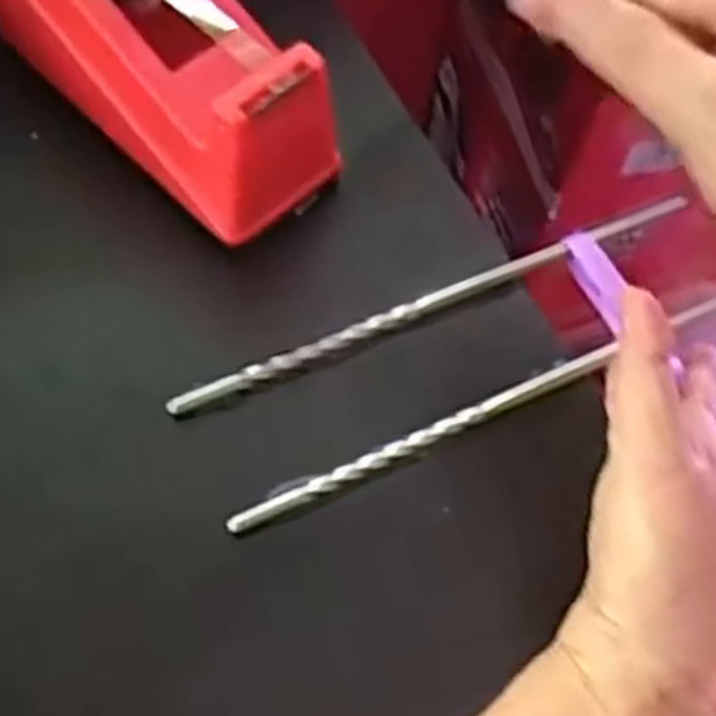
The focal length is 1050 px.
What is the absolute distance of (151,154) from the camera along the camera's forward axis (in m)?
0.413

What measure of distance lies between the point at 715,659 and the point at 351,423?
11.28 inches

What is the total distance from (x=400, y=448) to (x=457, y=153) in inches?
18.61

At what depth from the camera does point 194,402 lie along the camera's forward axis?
1.229 feet

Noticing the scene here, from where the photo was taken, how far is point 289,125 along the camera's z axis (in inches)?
14.99

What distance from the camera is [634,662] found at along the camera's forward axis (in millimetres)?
290

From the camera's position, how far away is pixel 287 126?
38.1 centimetres

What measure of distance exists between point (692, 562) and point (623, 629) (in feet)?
0.094

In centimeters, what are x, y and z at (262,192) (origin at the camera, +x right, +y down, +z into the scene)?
(-3.6, -6.1, 39.5)

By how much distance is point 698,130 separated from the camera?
280 mm

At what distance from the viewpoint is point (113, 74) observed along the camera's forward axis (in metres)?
0.397

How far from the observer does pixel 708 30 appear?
0.299m

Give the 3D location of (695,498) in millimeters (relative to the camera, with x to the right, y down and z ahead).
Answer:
(97, 41, 306)

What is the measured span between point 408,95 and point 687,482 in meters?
0.547

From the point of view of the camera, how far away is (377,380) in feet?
1.841

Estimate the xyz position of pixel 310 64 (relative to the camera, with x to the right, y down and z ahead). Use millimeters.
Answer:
(-17, -103, 375)
